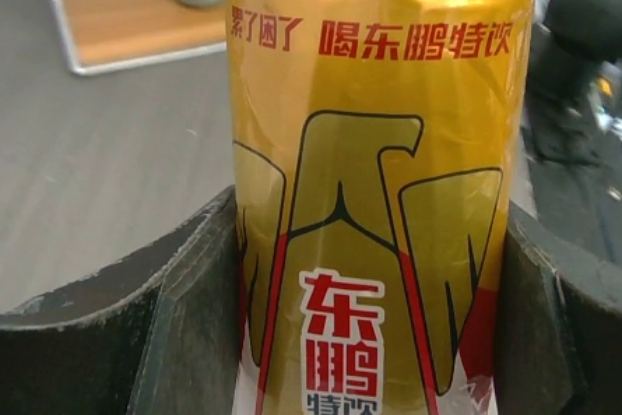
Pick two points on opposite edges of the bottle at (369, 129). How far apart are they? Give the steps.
Real span ≈ 5.2 cm
Endpoints: (234, 129), (517, 129)
Span in pixels = 517 - 234 = 283 px
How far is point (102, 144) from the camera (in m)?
0.43
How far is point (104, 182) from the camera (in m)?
0.41
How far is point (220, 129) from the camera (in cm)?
45.6
